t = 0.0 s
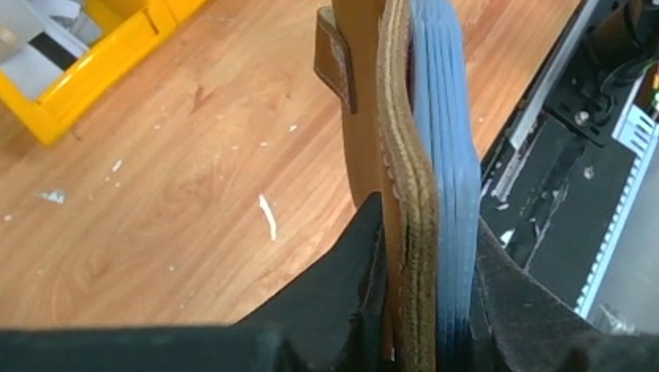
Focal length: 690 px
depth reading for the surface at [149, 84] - 50.6 cm.
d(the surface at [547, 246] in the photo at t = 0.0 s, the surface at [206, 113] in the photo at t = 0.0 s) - 29.1 cm.
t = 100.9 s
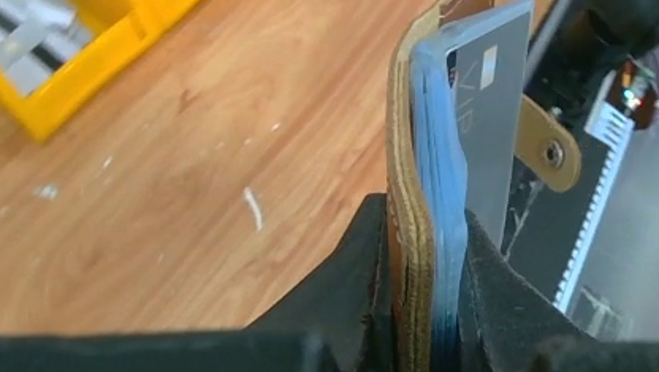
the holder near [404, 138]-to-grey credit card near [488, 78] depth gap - 6.4 cm.
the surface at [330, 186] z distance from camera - 54.5 cm.
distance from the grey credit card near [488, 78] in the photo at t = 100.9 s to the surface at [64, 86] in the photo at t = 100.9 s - 37.8 cm.
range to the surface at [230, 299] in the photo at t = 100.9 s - 49.3 cm.
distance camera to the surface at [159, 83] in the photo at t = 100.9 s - 54.0 cm.
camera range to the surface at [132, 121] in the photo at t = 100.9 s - 52.3 cm.
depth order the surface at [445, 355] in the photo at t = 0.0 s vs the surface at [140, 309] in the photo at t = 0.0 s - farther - The surface at [140, 309] in the photo at t = 0.0 s.
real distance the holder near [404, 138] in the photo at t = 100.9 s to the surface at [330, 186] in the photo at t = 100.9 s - 44.1 cm.
